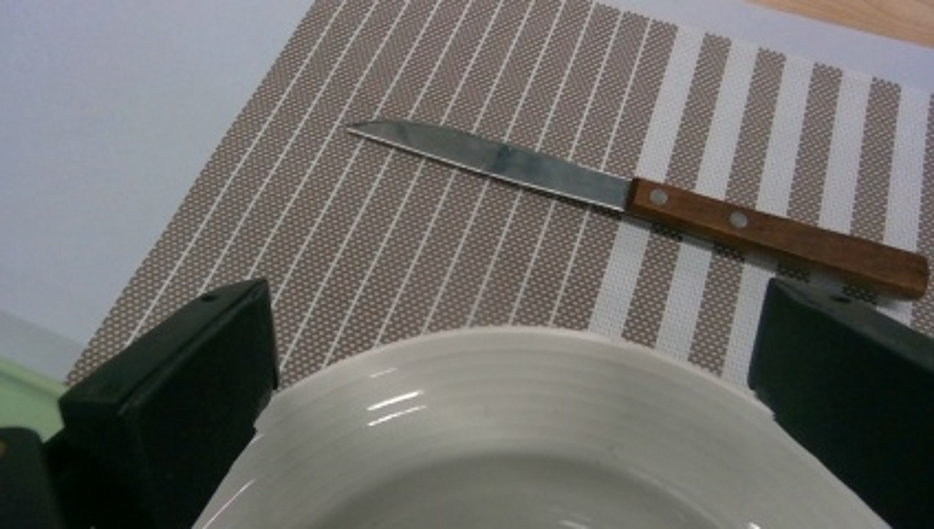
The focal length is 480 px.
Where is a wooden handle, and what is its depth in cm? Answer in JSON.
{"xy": [866, 263], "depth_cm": 15.5}
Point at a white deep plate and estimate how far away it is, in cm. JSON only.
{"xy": [514, 426], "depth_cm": 12.0}
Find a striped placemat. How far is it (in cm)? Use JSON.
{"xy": [404, 247], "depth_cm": 16.9}
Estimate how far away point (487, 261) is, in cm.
16.7
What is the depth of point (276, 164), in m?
0.181
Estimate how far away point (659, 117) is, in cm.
19.0
